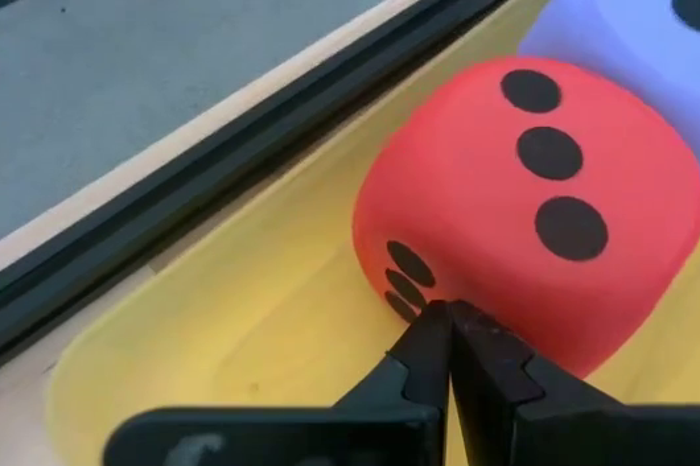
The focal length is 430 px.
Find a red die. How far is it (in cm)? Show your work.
Pixel: (532, 203)
Opposite edges: (402, 126), (657, 301)
Span in pixels = sqrt((657 - 402)**2 + (301 - 126)**2) = 309 px
Physical span ~ 7.6 cm
Depth = focal length * physical span / span in pixels = 430 * 7.6 / 309 = 10.6 cm
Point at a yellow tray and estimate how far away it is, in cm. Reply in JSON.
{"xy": [259, 325], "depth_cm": 16.9}
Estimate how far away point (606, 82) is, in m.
0.118
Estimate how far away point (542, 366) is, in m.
0.070
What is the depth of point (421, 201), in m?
0.104
